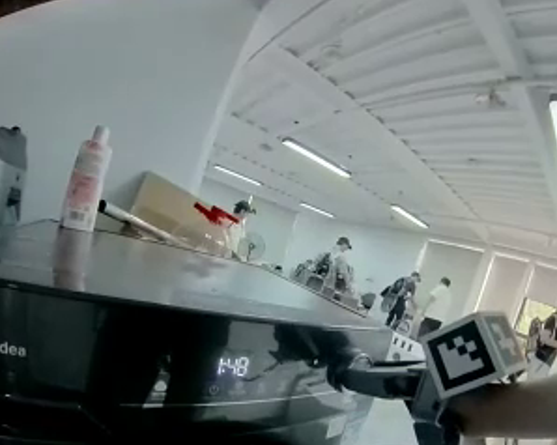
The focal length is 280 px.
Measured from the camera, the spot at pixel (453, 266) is 456 centimeters away.
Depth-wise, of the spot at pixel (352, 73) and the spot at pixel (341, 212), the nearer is the spot at pixel (352, 73).
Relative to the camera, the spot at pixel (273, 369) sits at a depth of 28 centimeters.
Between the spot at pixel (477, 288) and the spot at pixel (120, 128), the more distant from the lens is the spot at pixel (477, 288).
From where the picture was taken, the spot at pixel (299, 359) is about 30 centimeters away.
